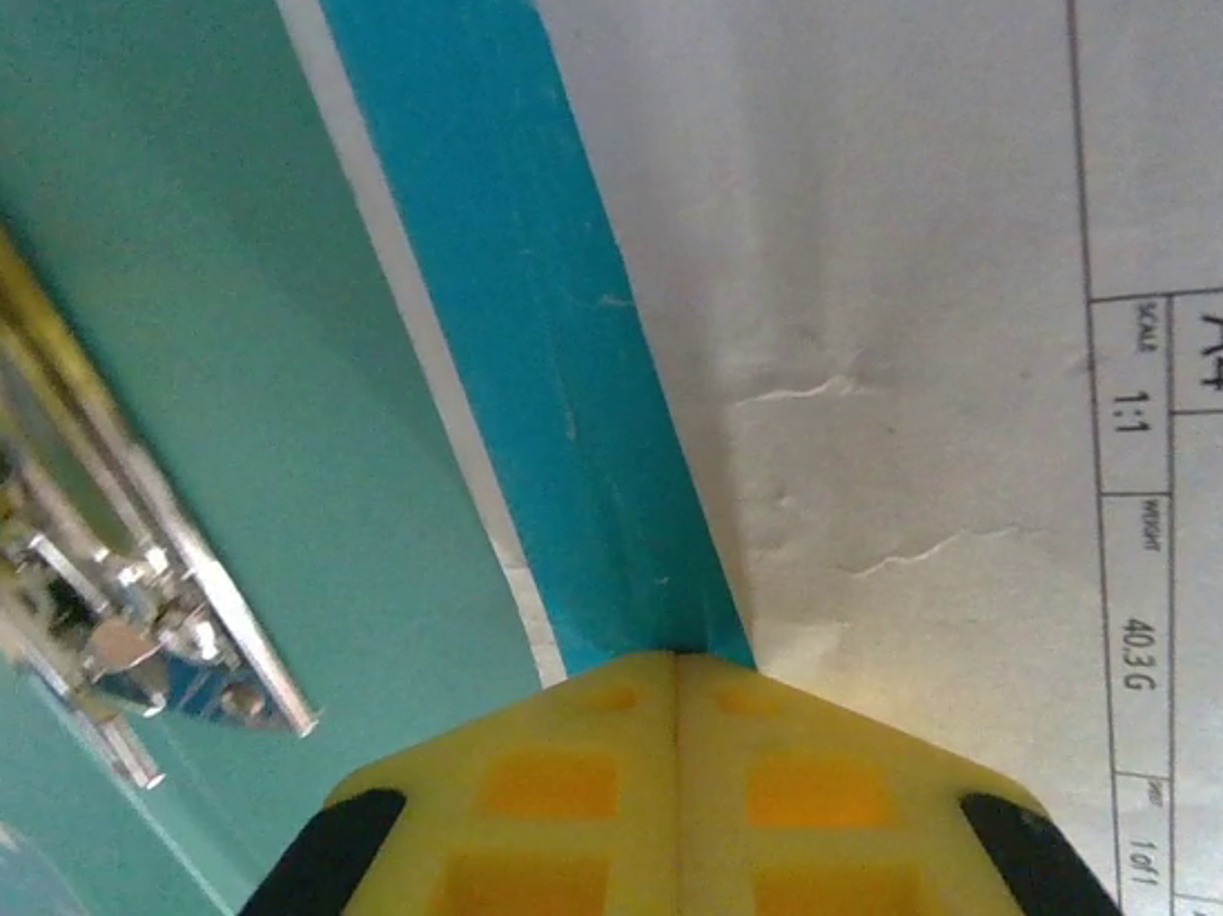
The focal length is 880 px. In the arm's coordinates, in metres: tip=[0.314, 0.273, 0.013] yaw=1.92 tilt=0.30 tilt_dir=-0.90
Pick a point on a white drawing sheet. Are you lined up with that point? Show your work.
White drawing sheet: at (894, 179)
Where the gripper would land: (681, 694)
Error right in the picture ≈ 0.014 m
Error up in the picture ≈ 0.060 m
Picture right, in the arm's axes = (cos(yaw), sin(yaw)) = (cos(1.92), sin(1.92)) = (-0.342, 0.940)
Picture up, in the arm's axes = (-sin(yaw), cos(yaw)) = (-0.940, -0.342)
Move = error right · picture right + error up · picture up = 0.014 · (-0.342, 0.940) + 0.060 · (-0.940, -0.342) = (-0.061, -0.007) m
New position = tip + move = (0.314, 0.273) + (-0.061, -0.007) = (0.253, 0.266) m
Distance to move = √((-0.061)² + (-0.007)²) = 0.061 m
Lined up (within 0.02 m)? 0.061 ≥ 0.02, so no
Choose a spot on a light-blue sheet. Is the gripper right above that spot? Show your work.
Light-blue sheet: at (497, 179)
Where the gripper would land: (681, 694)
Error right in the picture ≈ -0.013 m
Error up in the picture ≈ 0.057 m
Picture right, in the arm's axes = (cos(yaw), sin(yaw)) = (cos(1.92), sin(1.92)) = (-0.342, 0.940)
Picture up, in the arm's axes = (-sin(yaw), cos(yaw)) = (-0.940, -0.342)
Move = error right · picture right + error up · picture up = -0.013 · (-0.342, 0.940) + 0.057 · (-0.940, -0.342) = (-0.049, -0.032) m
New position = tip + move = (0.314, 0.273) + (-0.049, -0.032) = (0.265, 0.241) m
Distance to move = √((-0.049)² + (-0.032)²) = 0.059 m
Lined up (within 0.02 m)? 0.059 ≥ 0.02, so no
